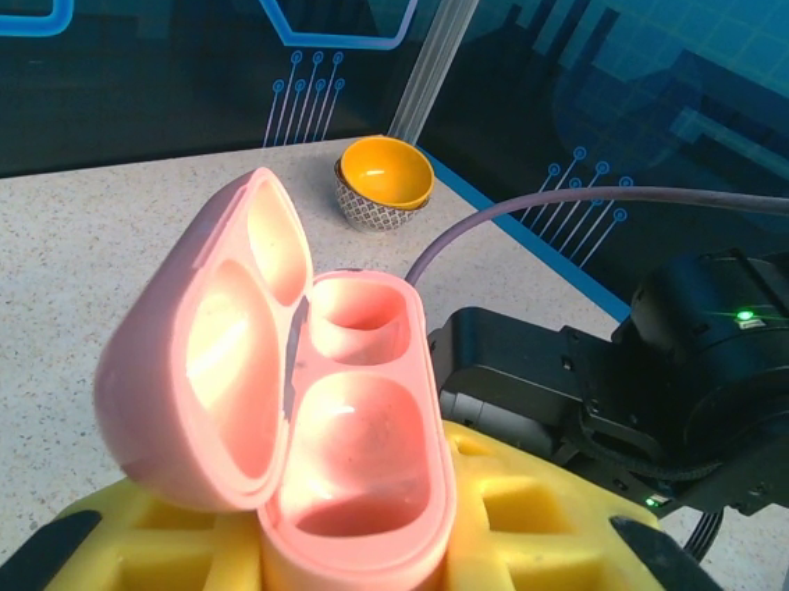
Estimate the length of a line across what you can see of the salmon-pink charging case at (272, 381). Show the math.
True size ≈ 4.1 cm
Edge pixels: (149, 283), (452, 526)
Size in the image = √((452 - 149)² + (526 - 283)²) = 388 px
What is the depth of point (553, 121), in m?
0.756
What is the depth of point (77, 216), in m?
0.528
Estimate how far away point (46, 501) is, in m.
0.326
